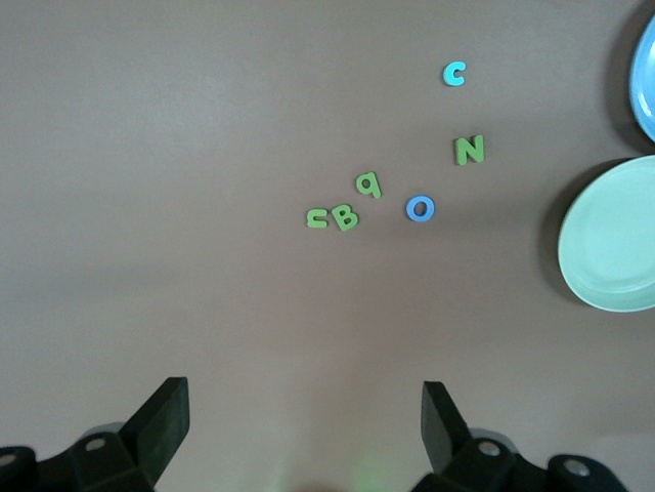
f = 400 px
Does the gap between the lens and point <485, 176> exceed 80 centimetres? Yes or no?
No.
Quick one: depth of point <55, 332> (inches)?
Around 22.0 inches.
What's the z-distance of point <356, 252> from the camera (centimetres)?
Around 51.4 centimetres.
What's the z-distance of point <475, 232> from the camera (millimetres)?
Around 503 millimetres.
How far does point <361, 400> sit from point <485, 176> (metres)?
Around 0.360 metres.
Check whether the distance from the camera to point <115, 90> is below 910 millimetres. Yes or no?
Yes.
